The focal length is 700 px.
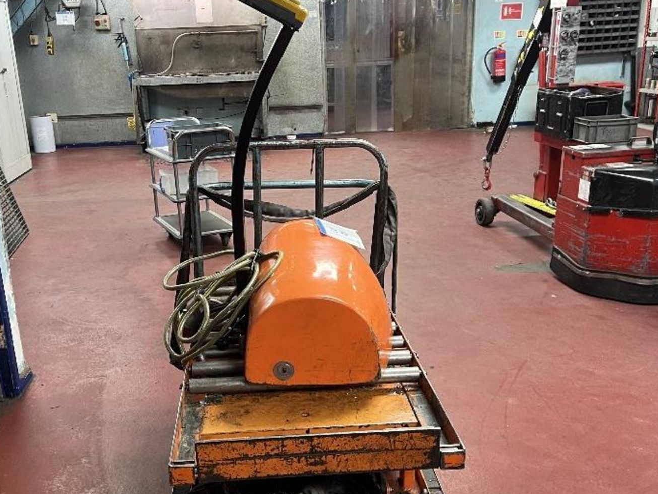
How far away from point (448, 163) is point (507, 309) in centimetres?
468

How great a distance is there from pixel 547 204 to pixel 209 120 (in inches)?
240

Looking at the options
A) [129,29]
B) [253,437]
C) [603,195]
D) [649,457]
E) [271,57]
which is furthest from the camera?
[129,29]

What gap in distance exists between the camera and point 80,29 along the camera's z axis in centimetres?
1013

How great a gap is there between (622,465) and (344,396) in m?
1.38

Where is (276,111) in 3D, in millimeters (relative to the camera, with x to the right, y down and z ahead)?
(-805, -2054, 10701)

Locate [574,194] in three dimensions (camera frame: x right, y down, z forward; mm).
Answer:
(1488, -315, 4427)

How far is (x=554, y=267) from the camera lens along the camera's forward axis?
4.72 m

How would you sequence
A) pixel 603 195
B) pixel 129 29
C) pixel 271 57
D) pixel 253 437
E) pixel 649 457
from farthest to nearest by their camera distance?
pixel 129 29 > pixel 603 195 > pixel 649 457 > pixel 271 57 > pixel 253 437

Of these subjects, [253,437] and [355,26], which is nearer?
[253,437]

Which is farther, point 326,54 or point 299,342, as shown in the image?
point 326,54

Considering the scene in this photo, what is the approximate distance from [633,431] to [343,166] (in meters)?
5.87

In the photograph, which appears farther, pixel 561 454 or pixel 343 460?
pixel 561 454

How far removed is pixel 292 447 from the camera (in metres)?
1.64

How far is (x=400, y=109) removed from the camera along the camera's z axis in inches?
444

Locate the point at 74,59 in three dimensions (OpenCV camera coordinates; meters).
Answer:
(-3.78, -2.78, 10.22)

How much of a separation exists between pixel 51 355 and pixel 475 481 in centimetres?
227

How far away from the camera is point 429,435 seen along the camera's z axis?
65.6 inches

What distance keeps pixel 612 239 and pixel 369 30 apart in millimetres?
7456

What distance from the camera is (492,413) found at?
298 centimetres

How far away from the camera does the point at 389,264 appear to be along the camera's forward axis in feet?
16.8

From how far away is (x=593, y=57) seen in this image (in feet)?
36.2

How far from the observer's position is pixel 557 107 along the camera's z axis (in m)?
5.41
